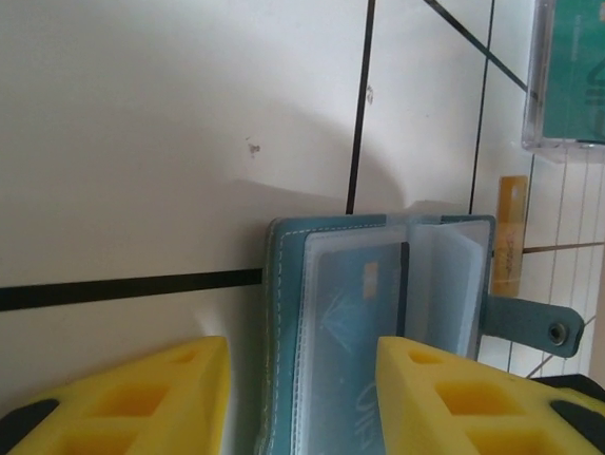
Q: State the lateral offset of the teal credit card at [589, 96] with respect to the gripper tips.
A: My estimate is 6.7 inches right.
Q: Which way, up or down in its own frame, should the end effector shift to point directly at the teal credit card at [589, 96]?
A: It's up.
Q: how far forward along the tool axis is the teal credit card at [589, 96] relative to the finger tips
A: 7.0 inches along the approach axis.
